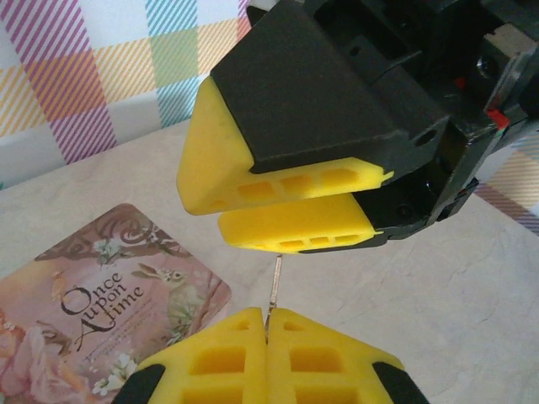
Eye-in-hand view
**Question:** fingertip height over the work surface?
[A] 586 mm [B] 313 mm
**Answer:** B

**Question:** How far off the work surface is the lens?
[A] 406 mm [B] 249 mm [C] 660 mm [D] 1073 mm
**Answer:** A

